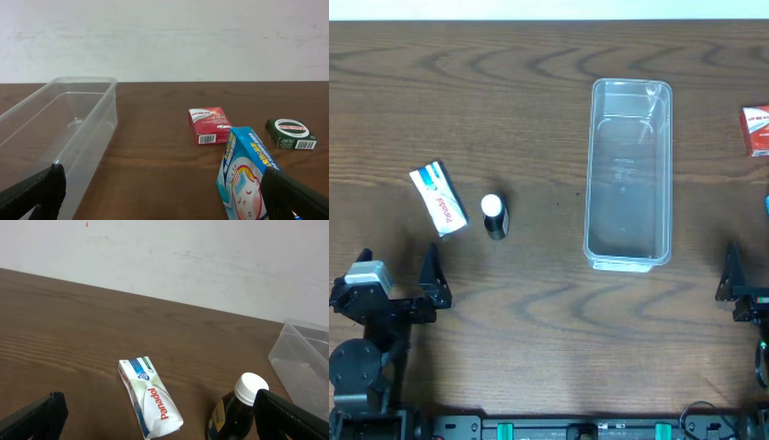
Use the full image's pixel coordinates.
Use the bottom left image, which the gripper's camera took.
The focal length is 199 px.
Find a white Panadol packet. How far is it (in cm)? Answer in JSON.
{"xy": [149, 397], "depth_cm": 26.3}
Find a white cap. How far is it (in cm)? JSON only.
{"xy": [252, 387], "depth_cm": 20.4}
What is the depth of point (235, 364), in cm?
41.6
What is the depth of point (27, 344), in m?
0.350
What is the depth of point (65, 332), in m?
0.399
